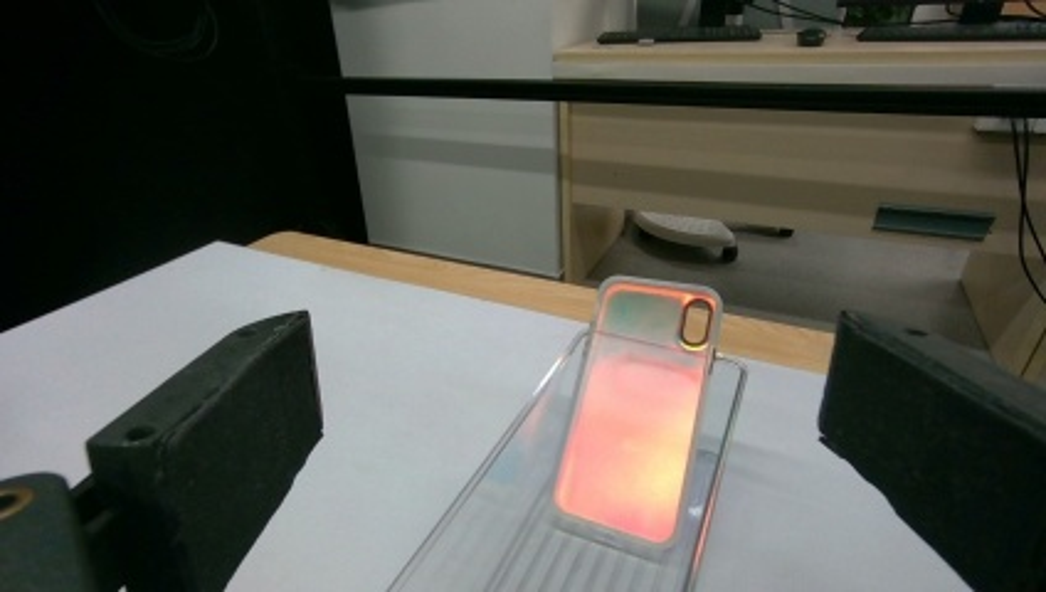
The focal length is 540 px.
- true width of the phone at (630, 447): 6.6 centimetres
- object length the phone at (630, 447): 14.8 centimetres
